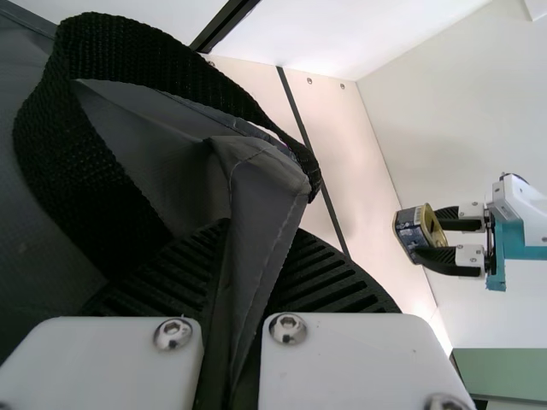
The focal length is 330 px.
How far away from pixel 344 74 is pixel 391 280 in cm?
47.5

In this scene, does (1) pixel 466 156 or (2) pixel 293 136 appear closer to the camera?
(2) pixel 293 136

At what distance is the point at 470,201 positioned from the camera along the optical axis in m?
0.733

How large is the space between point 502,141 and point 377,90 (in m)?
0.296

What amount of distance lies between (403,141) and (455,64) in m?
0.191

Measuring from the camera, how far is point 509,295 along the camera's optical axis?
73.3 centimetres

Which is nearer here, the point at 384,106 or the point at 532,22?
the point at 532,22

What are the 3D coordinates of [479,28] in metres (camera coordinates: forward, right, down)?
(0.653, 0.408, -0.339)

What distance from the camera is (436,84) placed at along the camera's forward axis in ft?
2.380

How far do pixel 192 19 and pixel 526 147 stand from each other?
65.3 centimetres

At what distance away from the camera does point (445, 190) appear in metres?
0.762

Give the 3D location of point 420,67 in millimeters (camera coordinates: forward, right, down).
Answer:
(738, 329, -296)

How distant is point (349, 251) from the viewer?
2.036 ft

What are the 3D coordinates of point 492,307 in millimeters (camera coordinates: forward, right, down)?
(762, 506, 248)

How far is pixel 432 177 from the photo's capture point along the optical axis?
774 mm

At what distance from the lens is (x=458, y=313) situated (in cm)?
81.3

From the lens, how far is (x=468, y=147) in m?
0.712

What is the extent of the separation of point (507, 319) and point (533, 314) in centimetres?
5.3

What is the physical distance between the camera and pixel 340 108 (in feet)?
2.455

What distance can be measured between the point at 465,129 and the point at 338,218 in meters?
0.355

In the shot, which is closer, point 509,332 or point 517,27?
point 517,27
